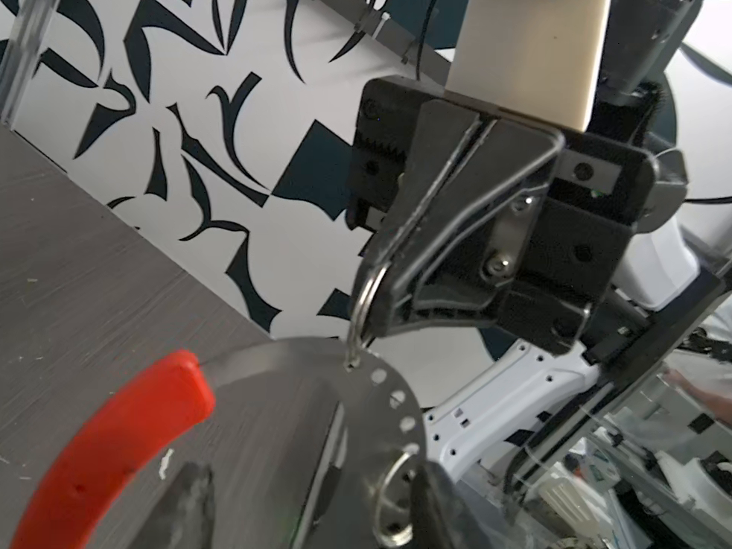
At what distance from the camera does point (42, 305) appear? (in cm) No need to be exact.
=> 55
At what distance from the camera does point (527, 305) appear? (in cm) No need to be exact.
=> 18
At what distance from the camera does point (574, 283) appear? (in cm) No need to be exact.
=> 18
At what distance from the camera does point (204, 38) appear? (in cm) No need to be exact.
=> 70
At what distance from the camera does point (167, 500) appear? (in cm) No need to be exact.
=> 8
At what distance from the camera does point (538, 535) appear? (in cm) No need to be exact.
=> 82
